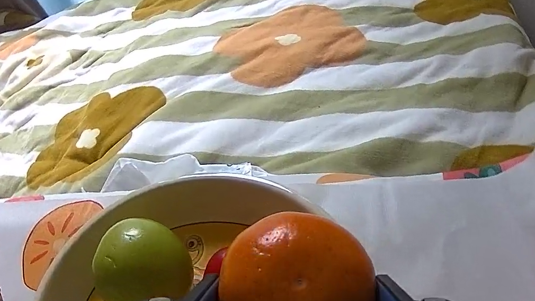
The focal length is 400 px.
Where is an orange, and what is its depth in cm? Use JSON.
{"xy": [296, 280], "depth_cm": 11.8}
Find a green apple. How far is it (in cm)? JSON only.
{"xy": [140, 260], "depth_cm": 19.2}
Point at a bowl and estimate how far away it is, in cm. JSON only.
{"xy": [208, 208], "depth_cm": 24.7}
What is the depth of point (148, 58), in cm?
77.8
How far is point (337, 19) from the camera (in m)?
0.758
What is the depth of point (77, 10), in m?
1.046
